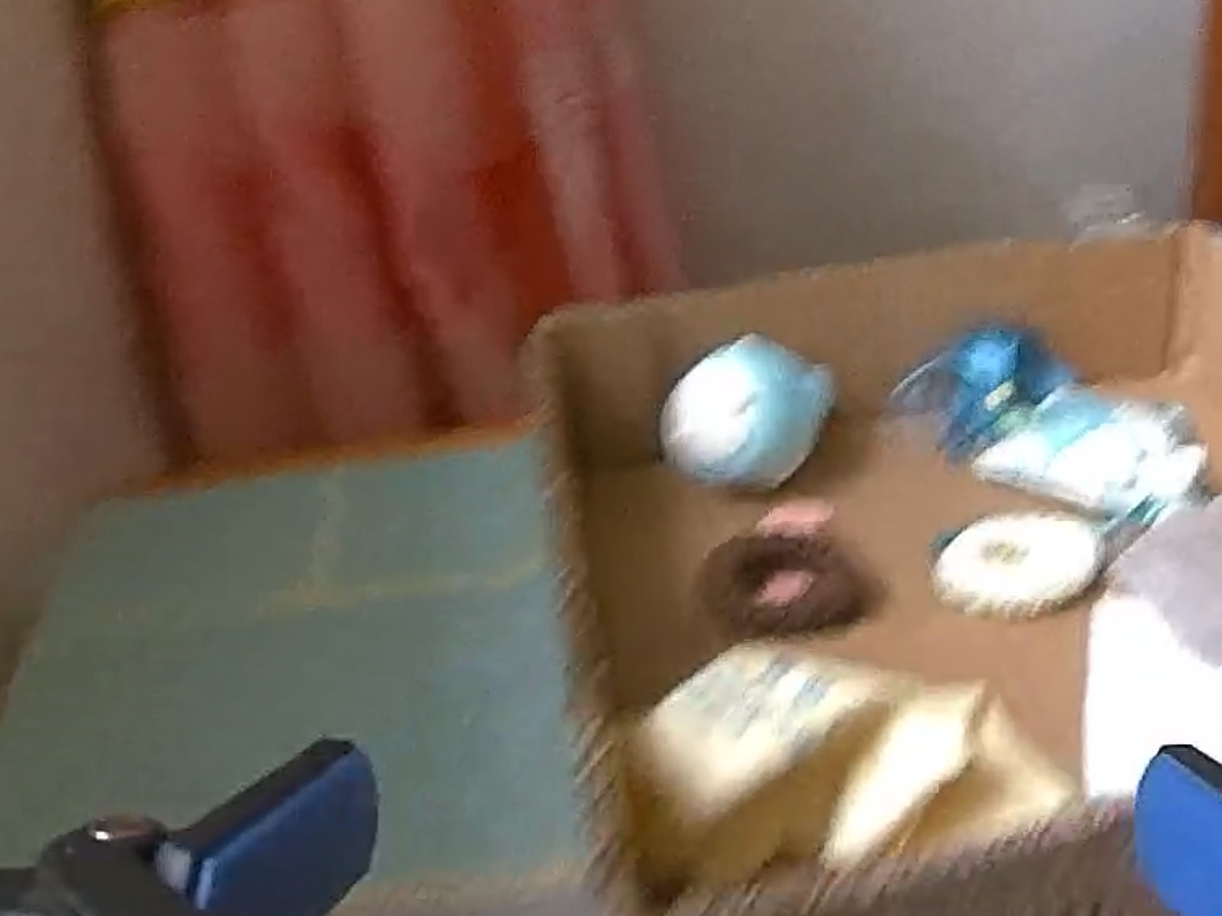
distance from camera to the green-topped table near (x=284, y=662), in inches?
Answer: About 14.2 inches.
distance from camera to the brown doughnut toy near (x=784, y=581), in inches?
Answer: About 14.1 inches.
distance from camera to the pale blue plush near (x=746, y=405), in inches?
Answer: About 15.0 inches.
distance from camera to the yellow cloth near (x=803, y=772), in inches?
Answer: About 10.3 inches.
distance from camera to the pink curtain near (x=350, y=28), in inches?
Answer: About 24.1 inches.
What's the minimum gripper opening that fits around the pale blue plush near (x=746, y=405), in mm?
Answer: About 50 millimetres.
